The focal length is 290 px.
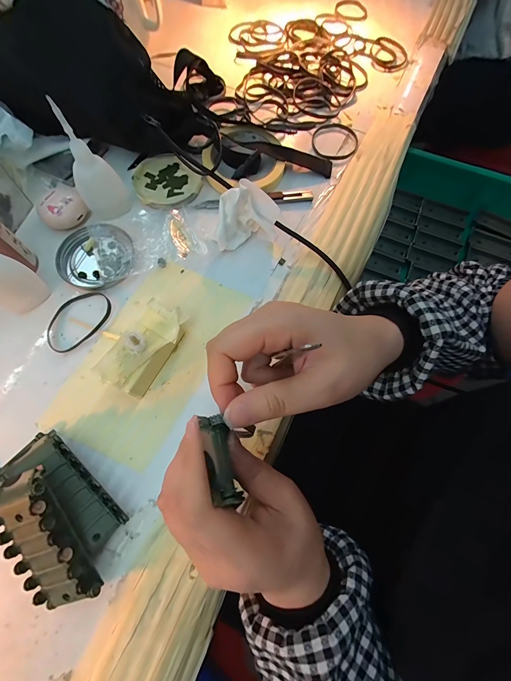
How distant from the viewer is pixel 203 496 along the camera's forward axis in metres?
0.137

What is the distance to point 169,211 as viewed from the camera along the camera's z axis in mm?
336

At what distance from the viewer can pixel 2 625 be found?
0.711ft

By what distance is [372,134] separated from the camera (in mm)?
388

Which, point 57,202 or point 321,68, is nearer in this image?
point 57,202

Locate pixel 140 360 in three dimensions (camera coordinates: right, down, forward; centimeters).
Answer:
(-9.8, 1.7, 25.0)

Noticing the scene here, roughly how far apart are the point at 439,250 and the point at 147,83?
0.584 metres

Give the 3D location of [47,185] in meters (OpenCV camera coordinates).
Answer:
(-0.247, -0.184, 0.350)

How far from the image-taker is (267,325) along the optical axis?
0.543 feet

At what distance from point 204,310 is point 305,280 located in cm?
11.2

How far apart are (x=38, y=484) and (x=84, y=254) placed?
229 mm

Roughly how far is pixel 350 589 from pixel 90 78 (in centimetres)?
51.5

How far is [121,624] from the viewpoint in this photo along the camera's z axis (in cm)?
21.3

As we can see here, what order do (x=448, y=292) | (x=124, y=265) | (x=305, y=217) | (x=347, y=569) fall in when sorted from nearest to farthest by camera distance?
1. (x=347, y=569)
2. (x=448, y=292)
3. (x=124, y=265)
4. (x=305, y=217)

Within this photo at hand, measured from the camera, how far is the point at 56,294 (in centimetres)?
30.4

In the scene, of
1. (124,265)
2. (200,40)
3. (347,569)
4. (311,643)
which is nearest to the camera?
(311,643)

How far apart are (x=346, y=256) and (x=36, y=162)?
14.99 inches

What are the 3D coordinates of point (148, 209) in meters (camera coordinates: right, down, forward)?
(-0.123, -0.151, 0.339)

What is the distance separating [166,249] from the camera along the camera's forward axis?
0.315m

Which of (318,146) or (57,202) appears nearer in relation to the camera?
(57,202)

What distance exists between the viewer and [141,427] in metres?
0.264

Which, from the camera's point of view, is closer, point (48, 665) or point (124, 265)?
point (48, 665)

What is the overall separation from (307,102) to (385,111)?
0.112 meters
